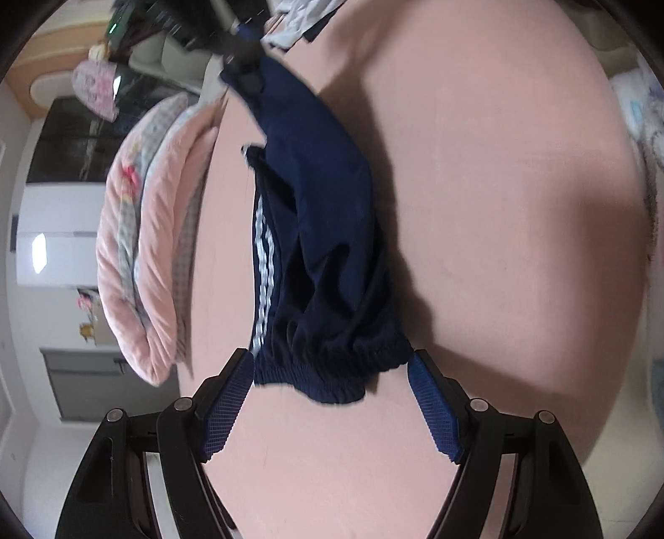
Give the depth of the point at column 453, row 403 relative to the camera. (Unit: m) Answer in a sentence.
The depth of the point at column 453, row 403 is 0.072 m.
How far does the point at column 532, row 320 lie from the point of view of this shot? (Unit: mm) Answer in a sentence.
The point at column 532, row 320 lies at roughly 83 mm from the camera.
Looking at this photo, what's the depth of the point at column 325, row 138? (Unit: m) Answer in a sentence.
Seen from the camera, the point at column 325, row 138 lies at a depth of 0.161 m.
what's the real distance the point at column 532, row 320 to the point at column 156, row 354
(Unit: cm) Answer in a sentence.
Taking depth into account, the point at column 532, row 320 and the point at column 156, row 354 are 86.2 cm apart.
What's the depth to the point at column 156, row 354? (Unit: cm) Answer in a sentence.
The depth of the point at column 156, row 354 is 63.0 cm.
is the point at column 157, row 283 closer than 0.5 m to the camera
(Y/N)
N.
